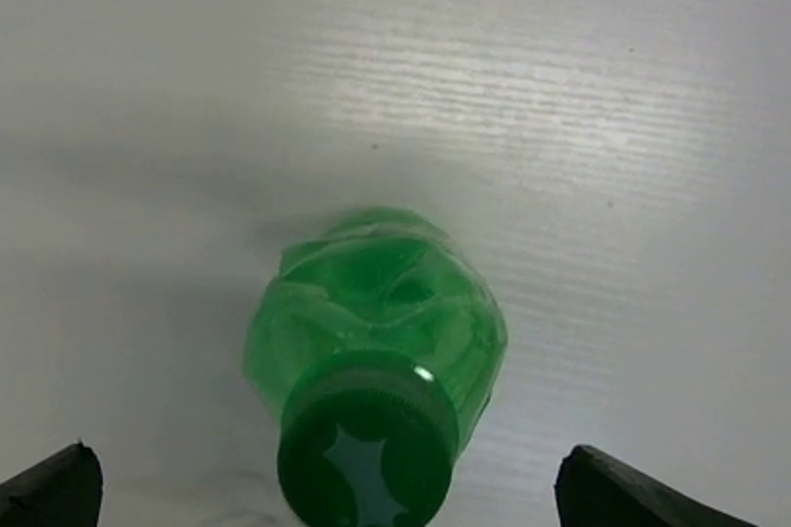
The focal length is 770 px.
Q: distance from fingertips to the green bottle @ (377, 343)?
A: approx. 0.026m
